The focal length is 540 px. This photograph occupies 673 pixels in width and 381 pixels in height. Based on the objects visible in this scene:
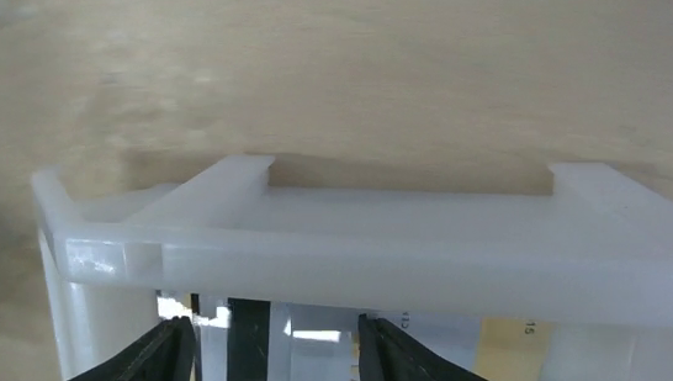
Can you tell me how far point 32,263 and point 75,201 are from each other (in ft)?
0.108

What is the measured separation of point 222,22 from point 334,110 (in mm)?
41

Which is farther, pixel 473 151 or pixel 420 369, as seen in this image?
pixel 473 151

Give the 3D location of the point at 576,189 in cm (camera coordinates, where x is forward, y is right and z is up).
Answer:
(14.3, 6.0, 0.0)

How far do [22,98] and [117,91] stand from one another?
0.111 feet

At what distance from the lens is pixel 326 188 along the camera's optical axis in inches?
6.40

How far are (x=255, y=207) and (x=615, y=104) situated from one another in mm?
101

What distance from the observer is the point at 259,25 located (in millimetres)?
154

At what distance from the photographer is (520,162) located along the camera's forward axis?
157 mm

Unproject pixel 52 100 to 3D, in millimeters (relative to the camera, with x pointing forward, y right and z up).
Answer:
(165, -92, 29)

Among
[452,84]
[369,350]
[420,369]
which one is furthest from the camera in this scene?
[452,84]

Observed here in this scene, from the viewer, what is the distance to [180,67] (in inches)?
6.25

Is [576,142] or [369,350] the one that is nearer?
[369,350]

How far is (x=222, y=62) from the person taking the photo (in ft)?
0.516

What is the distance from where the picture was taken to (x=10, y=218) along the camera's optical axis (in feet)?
0.580

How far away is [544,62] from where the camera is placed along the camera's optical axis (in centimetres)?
15.0

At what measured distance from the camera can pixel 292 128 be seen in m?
0.160

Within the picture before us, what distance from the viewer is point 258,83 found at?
0.518 feet

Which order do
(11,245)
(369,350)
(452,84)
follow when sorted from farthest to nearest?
(11,245) → (452,84) → (369,350)

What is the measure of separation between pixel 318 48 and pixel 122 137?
0.224 feet

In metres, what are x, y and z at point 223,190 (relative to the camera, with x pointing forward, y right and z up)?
(0.137, -0.030, 0.000)
